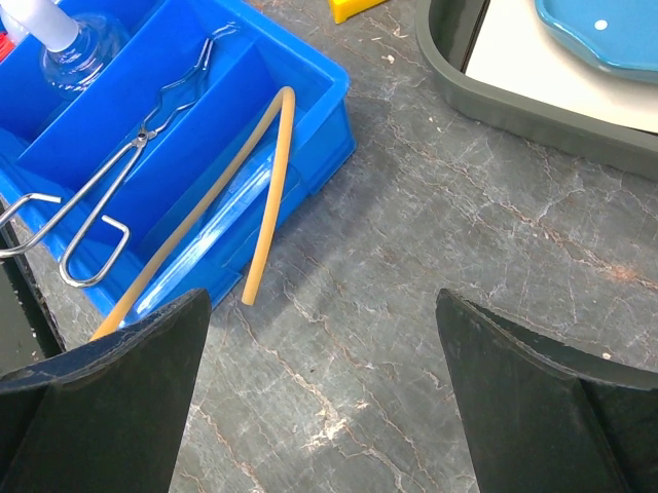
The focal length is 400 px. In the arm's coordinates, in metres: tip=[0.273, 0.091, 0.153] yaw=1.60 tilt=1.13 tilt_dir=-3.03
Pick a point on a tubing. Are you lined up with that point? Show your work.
Tubing: at (284, 100)
Spot straight below the gripper: (354, 327)
Error right in the picture ≈ -0.032 m
Error up in the picture ≈ 0.129 m
Picture right, in the arm's axes = (cos(yaw), sin(yaw)) = (cos(1.60), sin(1.60)) = (-0.029, 1.000)
Picture up, in the arm's axes = (-sin(yaw), cos(yaw)) = (-1.000, -0.029)
Move = error right × picture right + error up × picture up = -0.032 × (-0.029, 1.000) + 0.129 × (-1.000, -0.029) = (-0.128, -0.036) m
New position = tip + move = (0.273, 0.091) + (-0.128, -0.036) = (0.145, 0.055) m
Distance to move = √((-0.128)² + (-0.036)²) = 0.133 m
Lined up (within 0.02 m)? 0.133 ≥ 0.02, so no
